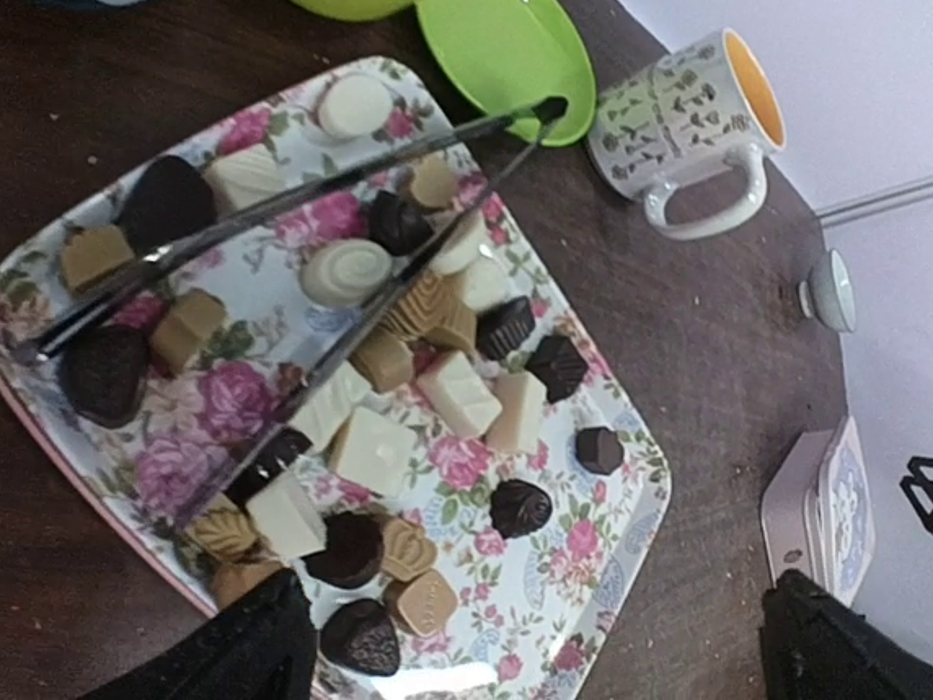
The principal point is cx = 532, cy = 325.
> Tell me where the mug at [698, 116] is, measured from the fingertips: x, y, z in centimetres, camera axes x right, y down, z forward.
(9.9, -17.8, 21.2)
